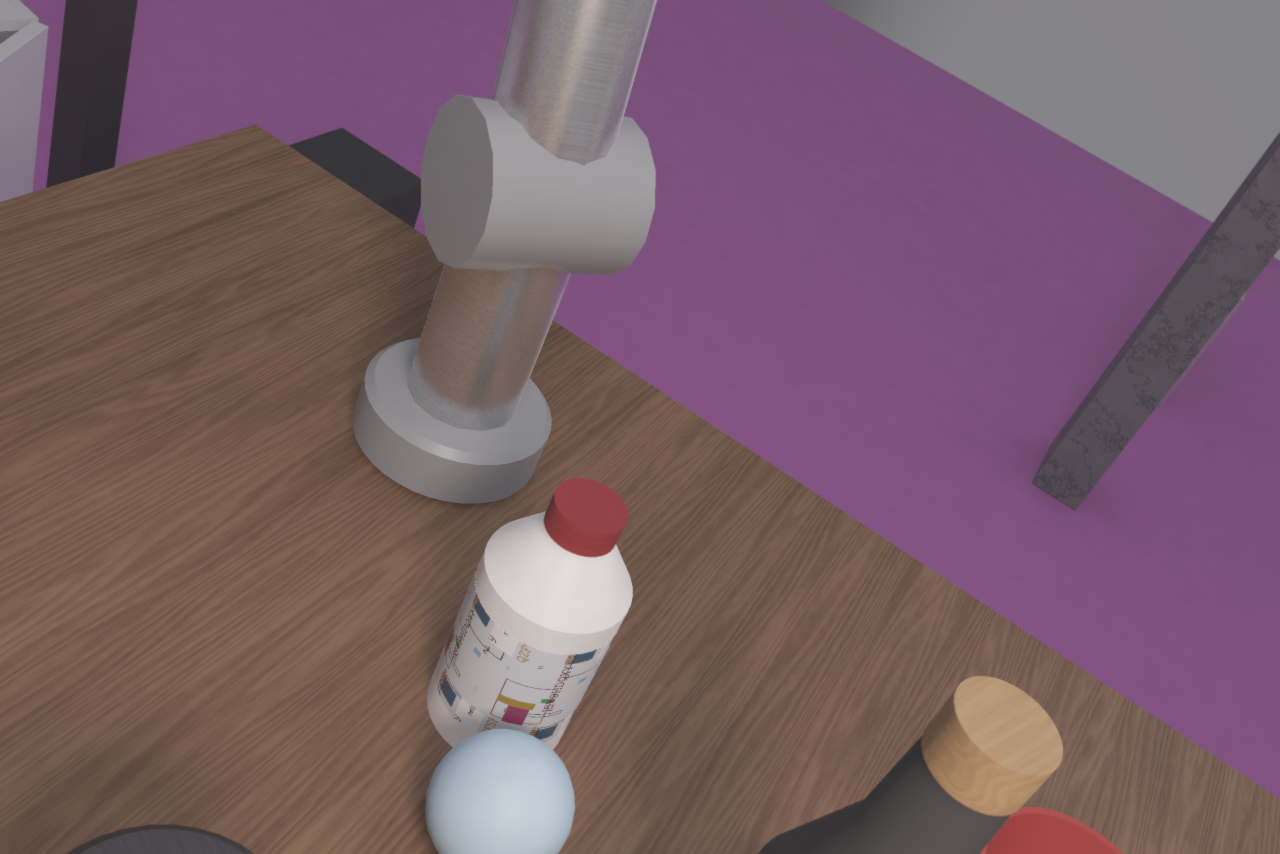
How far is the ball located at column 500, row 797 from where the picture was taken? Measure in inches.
18.4
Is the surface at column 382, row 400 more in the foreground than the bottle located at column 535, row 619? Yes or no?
No.
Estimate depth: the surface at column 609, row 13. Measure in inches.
20.9
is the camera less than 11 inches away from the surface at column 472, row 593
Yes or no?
No.
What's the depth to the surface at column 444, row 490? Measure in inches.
25.3
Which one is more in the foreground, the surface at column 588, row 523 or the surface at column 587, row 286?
surface at column 588, row 523
